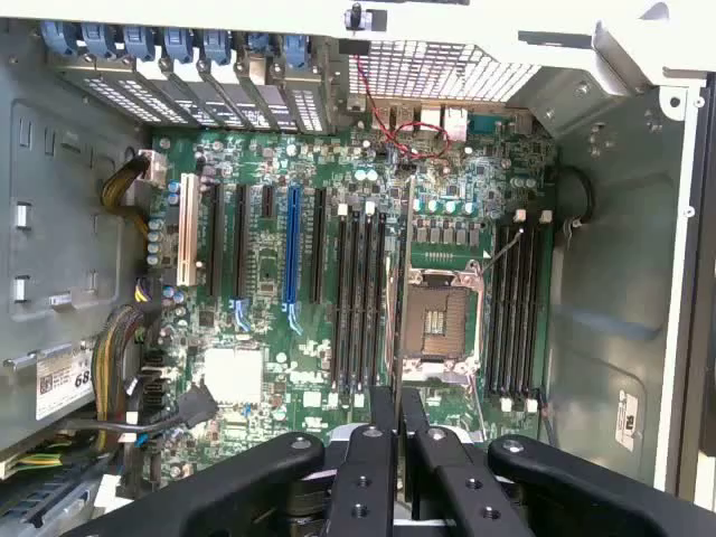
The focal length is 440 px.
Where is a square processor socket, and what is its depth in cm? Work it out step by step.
Position in the image: (436, 308)
Edges: (434, 361), (439, 287)
Size in the image = sqrt((439 - 434)^2 + (361 - 287)^2) = 74 px
Actual size: about 5.9 cm
Depth = focal length * actual size / size in the image = 440 * 5.9 / 74 = 35.1 cm
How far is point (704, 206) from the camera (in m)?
0.205
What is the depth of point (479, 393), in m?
0.353
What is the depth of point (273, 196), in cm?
34.1
